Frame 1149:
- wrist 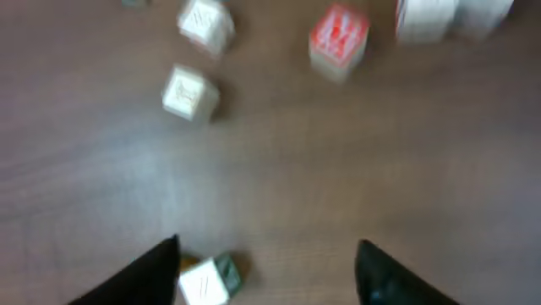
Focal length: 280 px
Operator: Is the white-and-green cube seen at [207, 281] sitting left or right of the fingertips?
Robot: left
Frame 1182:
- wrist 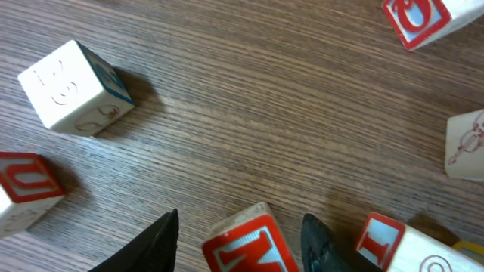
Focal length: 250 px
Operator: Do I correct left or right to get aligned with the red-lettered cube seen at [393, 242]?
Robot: right
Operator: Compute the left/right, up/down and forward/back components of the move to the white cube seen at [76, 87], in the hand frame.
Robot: 7.0 cm to the left / 4.7 cm up / 3.1 cm forward
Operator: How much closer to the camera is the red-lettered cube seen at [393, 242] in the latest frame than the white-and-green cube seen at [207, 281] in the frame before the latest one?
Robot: 10.1 cm
